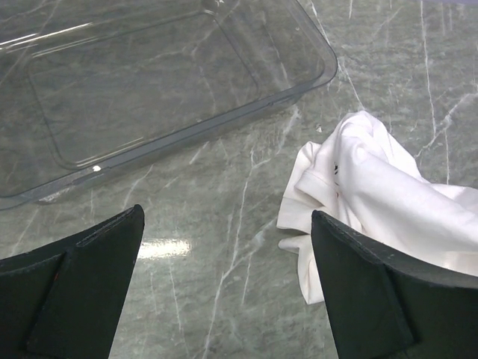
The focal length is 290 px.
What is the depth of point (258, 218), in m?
0.37
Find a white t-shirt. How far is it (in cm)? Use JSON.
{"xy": [373, 188], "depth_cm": 28.6}
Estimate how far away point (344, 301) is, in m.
0.10
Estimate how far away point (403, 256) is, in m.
0.09
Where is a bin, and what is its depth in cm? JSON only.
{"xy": [150, 83], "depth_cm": 41.6}
